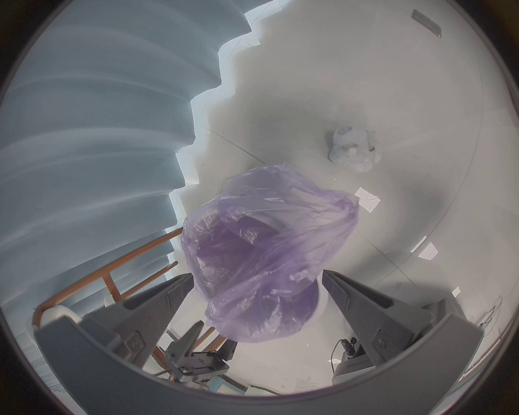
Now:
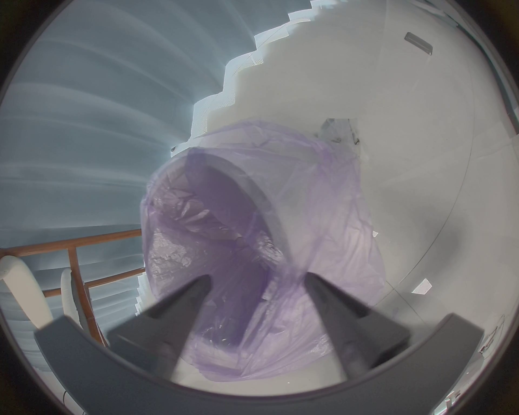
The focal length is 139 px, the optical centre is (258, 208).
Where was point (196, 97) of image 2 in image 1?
[192, 94]
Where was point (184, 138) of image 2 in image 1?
[189, 141]
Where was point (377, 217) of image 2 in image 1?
[385, 212]
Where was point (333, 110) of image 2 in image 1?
[346, 104]
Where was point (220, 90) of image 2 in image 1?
[219, 83]
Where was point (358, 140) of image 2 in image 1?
[373, 148]
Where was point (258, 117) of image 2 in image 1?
[265, 111]
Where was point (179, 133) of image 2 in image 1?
[182, 137]
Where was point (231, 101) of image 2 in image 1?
[231, 93]
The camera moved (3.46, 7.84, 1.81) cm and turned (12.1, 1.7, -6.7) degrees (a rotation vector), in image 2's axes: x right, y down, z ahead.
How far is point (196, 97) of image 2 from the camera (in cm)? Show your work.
In image 1: (192, 94)
Lens distortion: too large to triangulate
Depth by eye ≈ 37.5 cm
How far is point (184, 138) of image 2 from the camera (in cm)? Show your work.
In image 1: (189, 141)
Lens distortion: too large to triangulate
Depth by eye ≈ 39.8 cm
